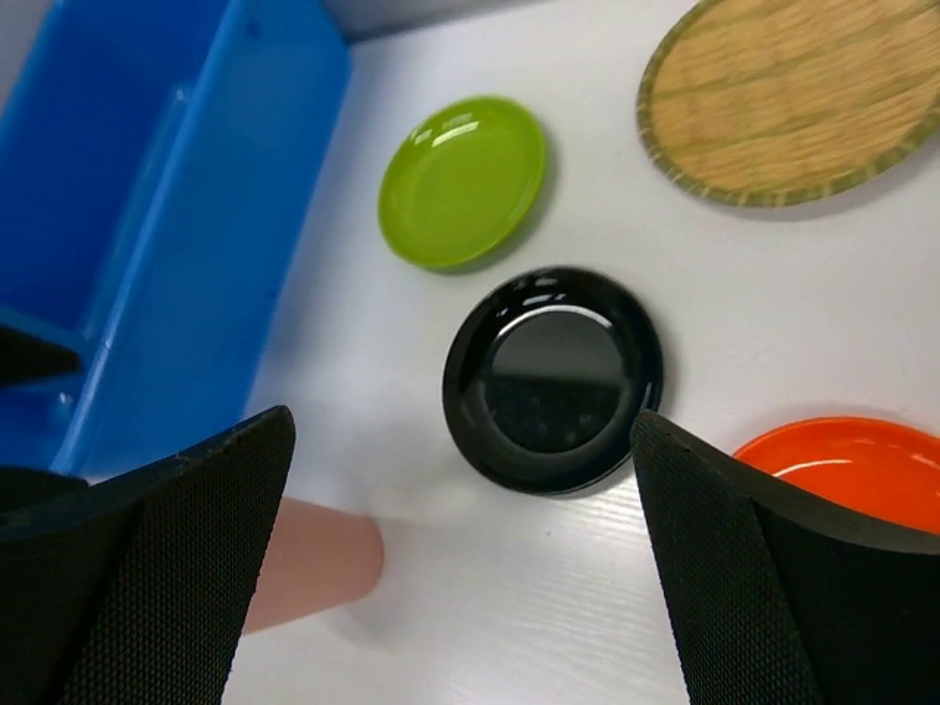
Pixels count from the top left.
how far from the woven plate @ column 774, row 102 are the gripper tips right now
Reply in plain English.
My estimate: 331 mm.
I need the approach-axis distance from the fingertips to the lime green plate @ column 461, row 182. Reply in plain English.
Around 319 mm forward.
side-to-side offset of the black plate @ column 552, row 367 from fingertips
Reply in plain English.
Best guess: 51 mm right.
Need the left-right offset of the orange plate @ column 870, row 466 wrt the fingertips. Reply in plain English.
Roughly 198 mm right.
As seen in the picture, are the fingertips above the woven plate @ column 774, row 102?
No.
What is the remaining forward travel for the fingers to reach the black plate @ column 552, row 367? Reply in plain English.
About 153 mm, forward only.
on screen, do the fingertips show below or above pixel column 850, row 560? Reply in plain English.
The fingertips appear above pixel column 850, row 560 in the image.
